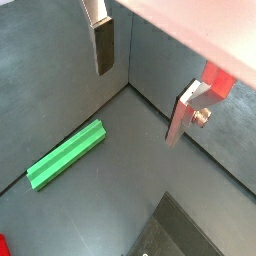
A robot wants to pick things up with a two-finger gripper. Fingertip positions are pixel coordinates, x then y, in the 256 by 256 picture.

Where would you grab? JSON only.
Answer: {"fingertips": [[64, 183], [74, 133]]}

